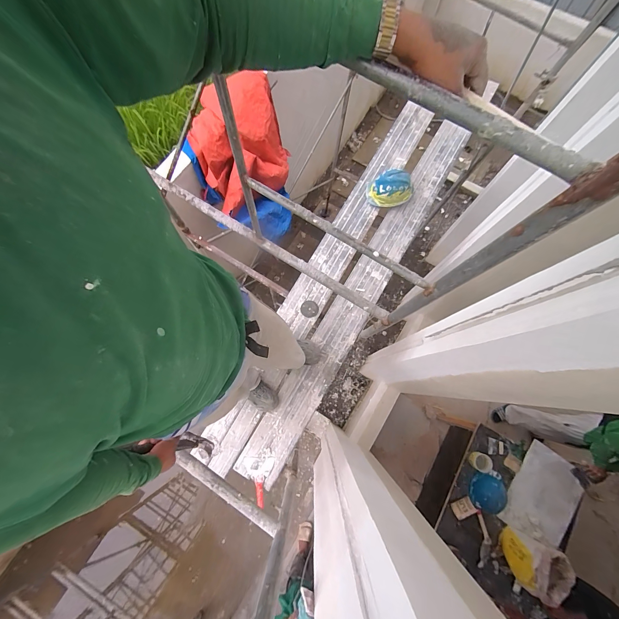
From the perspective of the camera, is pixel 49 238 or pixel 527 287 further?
pixel 527 287

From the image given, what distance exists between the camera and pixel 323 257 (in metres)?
1.653

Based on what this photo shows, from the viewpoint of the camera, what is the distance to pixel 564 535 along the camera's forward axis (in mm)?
1912

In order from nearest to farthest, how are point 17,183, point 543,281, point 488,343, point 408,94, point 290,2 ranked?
point 17,183
point 290,2
point 408,94
point 543,281
point 488,343

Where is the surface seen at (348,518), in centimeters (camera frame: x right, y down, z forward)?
(14.2, 76.3, 103.7)

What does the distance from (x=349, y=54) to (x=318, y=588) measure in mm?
1574

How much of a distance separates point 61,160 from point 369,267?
1533 millimetres

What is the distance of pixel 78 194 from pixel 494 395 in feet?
4.417

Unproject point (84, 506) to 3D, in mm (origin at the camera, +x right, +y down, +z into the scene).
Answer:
(-325, 284, 411)

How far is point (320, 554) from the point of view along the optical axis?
50.13 inches

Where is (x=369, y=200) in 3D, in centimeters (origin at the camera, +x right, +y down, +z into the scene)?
(36.7, -66.2, 173.3)

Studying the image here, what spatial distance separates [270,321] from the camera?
2.282 ft

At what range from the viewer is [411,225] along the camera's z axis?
1.708 metres

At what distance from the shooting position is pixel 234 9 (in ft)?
1.022

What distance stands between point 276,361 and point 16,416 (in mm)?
658

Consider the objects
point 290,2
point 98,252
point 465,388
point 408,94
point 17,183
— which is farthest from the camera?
point 465,388

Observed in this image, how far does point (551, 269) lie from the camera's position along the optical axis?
0.666m

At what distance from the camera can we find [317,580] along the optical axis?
3.709ft

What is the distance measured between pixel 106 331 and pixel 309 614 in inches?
53.22

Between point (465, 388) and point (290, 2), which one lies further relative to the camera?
point (465, 388)

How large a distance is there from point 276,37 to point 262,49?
0.021m

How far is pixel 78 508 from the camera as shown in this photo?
1.318ft
